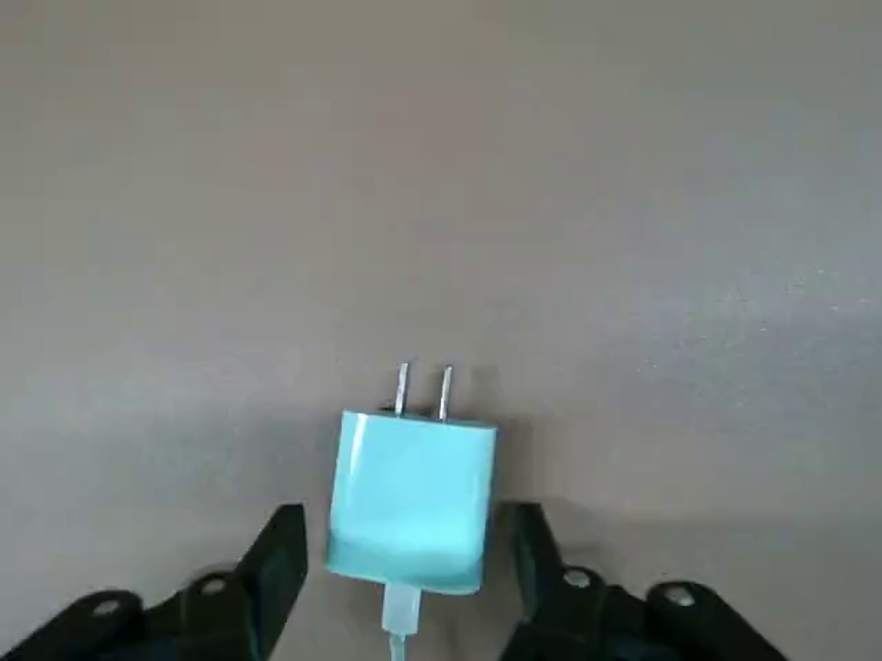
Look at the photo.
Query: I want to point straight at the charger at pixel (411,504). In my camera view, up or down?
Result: up
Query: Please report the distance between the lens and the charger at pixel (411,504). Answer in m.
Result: 0.137
